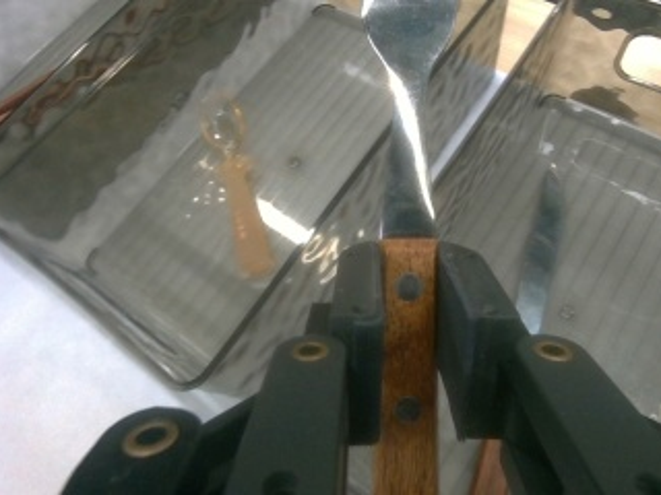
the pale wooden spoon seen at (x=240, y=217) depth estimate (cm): 28.3
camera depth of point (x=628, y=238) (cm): 22.9
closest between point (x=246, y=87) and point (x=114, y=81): point (x=114, y=81)
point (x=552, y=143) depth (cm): 26.2
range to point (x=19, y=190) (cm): 24.0
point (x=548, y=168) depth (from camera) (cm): 25.6
